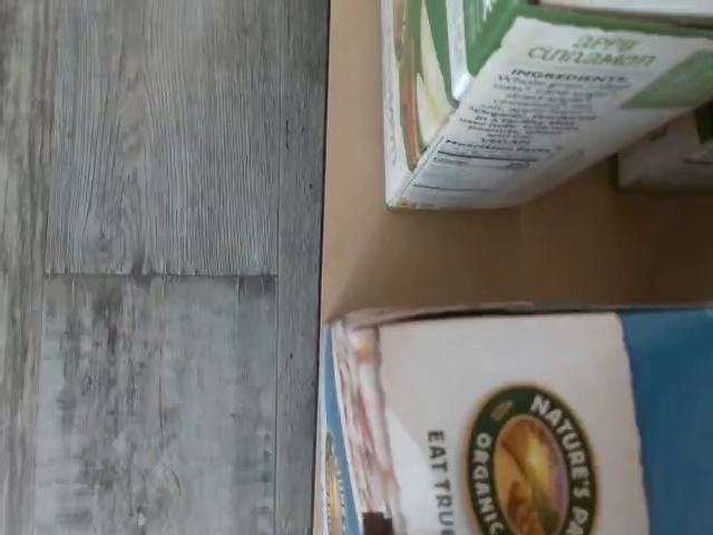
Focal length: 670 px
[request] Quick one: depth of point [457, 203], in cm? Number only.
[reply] 30.1
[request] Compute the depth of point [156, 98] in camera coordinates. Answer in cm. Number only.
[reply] 39.9
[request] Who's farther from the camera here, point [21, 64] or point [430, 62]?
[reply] point [21, 64]
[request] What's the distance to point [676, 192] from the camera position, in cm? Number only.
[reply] 32.8
